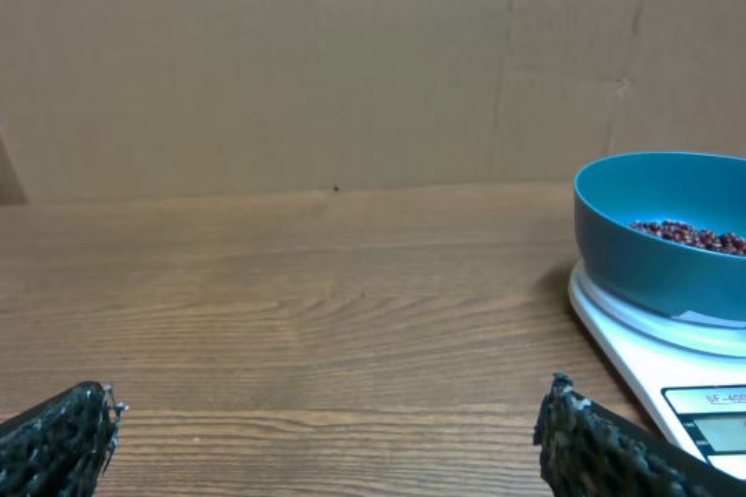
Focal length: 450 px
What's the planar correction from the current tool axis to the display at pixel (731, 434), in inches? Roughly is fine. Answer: 9in right, 5in down
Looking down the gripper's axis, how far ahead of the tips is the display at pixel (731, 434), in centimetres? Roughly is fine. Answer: 10cm
